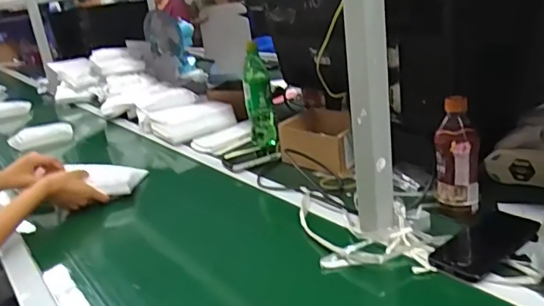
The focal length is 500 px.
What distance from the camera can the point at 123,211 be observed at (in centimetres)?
111.4

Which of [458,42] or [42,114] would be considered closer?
[458,42]

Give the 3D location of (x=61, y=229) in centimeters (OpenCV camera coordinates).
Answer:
(-45.4, 16.4, 107.6)

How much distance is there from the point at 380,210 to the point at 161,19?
1.72m

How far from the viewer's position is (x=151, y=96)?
1516 mm

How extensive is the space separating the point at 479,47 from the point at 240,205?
740 mm

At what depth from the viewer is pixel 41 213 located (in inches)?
41.63

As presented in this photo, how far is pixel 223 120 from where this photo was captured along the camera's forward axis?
4.509ft

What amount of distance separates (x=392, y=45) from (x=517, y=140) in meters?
0.28

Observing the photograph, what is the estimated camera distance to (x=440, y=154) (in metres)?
0.76

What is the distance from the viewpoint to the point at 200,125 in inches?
53.01

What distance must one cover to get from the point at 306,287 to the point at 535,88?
0.71 meters

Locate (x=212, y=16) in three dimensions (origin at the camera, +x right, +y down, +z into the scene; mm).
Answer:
(-232, -533, 1943)

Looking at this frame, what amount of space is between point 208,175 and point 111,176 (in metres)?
0.32

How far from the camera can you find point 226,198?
135.3 centimetres

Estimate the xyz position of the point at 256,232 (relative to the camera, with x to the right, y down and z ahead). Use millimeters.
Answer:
(-42, 214, 1337)

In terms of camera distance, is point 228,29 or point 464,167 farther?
point 228,29

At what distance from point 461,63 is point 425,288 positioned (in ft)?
1.23

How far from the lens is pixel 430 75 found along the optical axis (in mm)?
889

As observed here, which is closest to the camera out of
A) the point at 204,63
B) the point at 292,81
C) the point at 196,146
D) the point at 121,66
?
the point at 196,146

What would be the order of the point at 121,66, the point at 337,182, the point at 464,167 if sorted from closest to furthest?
the point at 464,167
the point at 337,182
the point at 121,66

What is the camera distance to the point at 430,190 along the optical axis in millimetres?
824
